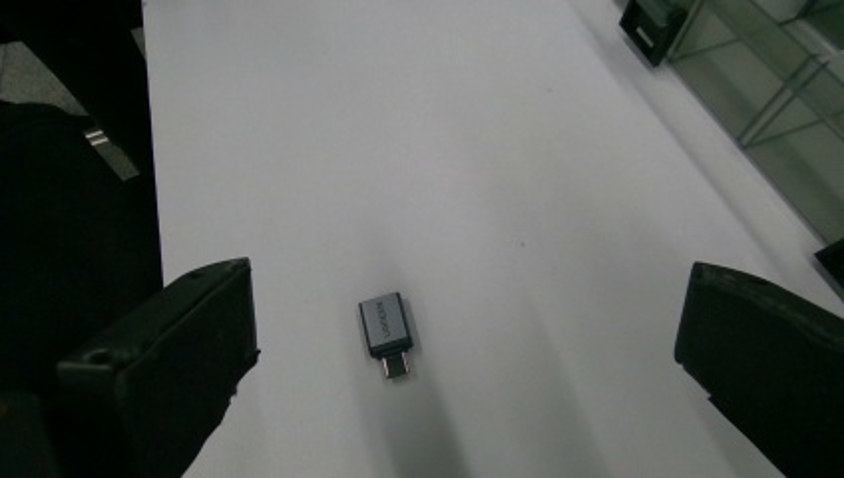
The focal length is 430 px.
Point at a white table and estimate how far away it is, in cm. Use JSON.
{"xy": [399, 120], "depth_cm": 18.7}
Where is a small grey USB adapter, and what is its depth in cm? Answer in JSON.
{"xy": [385, 329], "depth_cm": 14.1}
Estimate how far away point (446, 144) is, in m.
0.18
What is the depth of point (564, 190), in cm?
16.4
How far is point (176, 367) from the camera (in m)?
0.07
